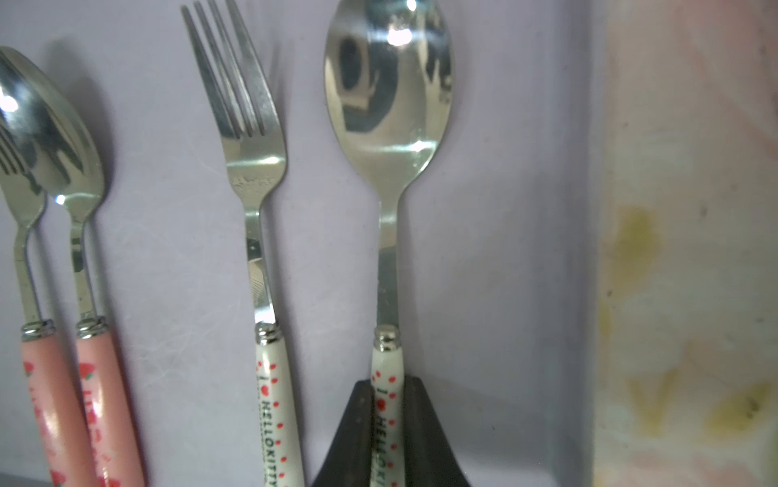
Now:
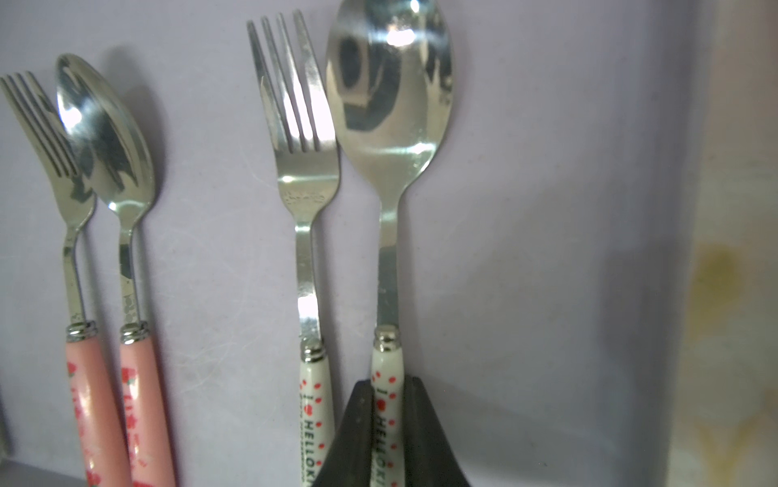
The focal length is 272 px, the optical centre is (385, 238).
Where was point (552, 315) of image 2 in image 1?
[490, 283]
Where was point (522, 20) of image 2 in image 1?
out of view
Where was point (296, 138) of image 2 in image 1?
[239, 122]
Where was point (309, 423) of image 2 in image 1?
[266, 403]
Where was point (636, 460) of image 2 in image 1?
[573, 416]
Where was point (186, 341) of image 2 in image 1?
[146, 333]
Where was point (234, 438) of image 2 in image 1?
[199, 427]
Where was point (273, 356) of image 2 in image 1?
[232, 342]
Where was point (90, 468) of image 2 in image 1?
[54, 467]
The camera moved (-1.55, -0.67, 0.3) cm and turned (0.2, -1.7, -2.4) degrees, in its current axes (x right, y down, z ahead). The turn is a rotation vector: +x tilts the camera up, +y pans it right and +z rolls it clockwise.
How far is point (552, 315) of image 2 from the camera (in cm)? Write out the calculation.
In image 1: (490, 283)
Lens distortion: small
With the camera's turn undone = (490, 283) rotated by (-0.2, 1.7, 2.4) degrees = (497, 289)
Shift in x = 497 - 552 = -55 px
Pixels from centre = 497 - 385 = 112 px
Depth = (focal length * move right - pixels from centre * move ahead) / shift = (272 * (-1.55) - 112 * 0.3) / (-55) = (-421.6 - 33.6) / (-55) = -455.2 / (-55) = 8.3 cm
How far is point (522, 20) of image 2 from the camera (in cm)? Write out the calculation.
In image 1: out of view, so can't triangulate
Depth: about 7.5 cm
